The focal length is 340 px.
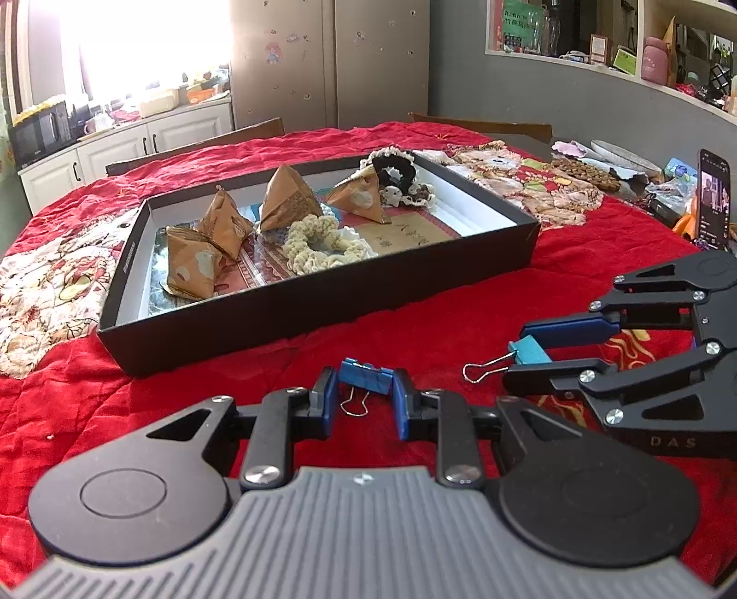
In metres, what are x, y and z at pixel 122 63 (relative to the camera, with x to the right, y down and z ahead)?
(-1.522, -1.443, 1.373)

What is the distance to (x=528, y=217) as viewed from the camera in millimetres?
257

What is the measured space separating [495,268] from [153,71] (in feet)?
7.578

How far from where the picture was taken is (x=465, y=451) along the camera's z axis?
0.223 ft

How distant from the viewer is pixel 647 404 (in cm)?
9.6

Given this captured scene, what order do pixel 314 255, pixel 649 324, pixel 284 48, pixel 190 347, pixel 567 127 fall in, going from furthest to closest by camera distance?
pixel 284 48
pixel 567 127
pixel 314 255
pixel 190 347
pixel 649 324

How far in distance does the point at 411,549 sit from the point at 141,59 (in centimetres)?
246.2

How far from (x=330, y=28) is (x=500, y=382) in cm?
152.6

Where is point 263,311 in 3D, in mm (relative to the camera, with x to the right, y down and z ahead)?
(-57, 10, 189)

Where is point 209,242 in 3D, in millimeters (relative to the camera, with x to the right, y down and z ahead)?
(-114, -37, 234)

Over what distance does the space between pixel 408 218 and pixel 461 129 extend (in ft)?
1.615

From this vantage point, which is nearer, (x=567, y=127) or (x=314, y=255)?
(x=314, y=255)

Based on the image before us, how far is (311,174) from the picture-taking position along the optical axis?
14.48 inches

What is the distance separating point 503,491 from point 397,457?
0.096m

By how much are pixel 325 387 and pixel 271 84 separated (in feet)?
4.800

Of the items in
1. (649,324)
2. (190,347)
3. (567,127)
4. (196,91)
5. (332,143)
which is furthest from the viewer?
(196,91)

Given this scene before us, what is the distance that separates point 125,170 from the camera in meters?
0.637

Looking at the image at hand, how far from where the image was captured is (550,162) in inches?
23.42

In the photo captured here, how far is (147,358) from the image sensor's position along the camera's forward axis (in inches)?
6.76

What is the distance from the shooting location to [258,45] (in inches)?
42.54

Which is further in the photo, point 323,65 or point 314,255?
point 323,65

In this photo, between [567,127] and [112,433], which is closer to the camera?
[112,433]

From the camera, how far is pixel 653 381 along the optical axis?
0.099 m
